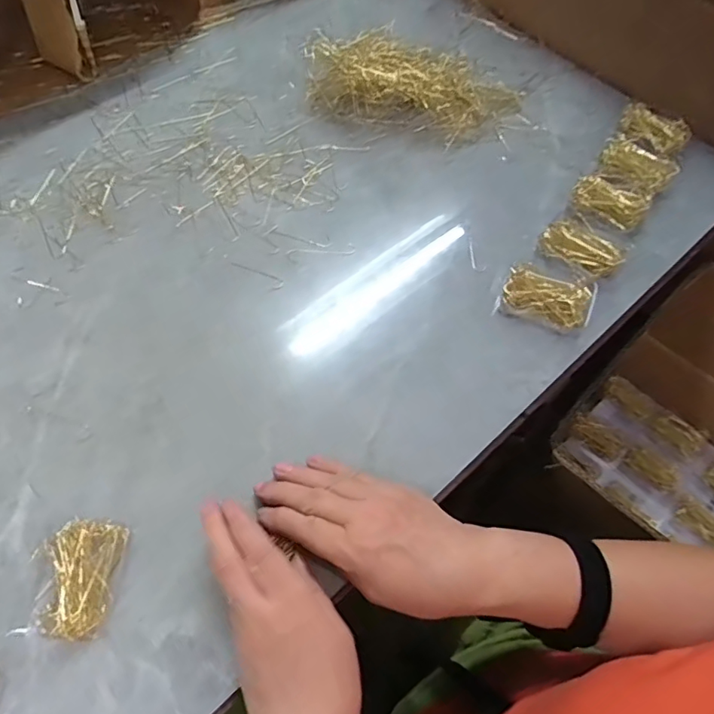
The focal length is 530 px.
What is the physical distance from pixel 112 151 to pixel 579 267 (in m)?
0.490

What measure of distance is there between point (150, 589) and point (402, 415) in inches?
8.56

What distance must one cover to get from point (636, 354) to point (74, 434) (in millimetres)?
746

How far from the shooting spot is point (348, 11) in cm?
72.1

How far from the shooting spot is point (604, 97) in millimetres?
622

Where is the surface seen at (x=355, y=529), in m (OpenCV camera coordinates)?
(-0.001, 0.111, 0.337)

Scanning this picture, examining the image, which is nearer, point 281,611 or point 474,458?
point 281,611

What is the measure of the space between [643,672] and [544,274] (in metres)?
0.325

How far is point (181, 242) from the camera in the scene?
0.500 metres

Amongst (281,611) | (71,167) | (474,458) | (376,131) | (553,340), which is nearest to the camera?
(281,611)

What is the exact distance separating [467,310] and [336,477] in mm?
201

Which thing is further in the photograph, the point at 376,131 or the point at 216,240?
the point at 376,131

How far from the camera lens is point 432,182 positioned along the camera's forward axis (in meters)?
0.561

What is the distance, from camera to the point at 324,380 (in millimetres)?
431

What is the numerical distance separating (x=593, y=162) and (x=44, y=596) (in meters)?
0.629

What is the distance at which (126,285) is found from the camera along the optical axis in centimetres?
47.1

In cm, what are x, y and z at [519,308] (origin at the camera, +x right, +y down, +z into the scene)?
(14.4, -4.3, 46.8)

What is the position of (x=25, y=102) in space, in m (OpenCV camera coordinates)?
(-0.370, -0.284, 0.587)

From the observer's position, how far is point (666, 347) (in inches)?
29.26

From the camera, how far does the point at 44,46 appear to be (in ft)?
1.921

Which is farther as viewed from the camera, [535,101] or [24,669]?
[535,101]

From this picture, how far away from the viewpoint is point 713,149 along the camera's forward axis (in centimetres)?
61.9

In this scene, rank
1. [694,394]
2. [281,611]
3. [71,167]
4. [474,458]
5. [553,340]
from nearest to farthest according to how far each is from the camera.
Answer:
1. [281,611]
2. [474,458]
3. [553,340]
4. [71,167]
5. [694,394]
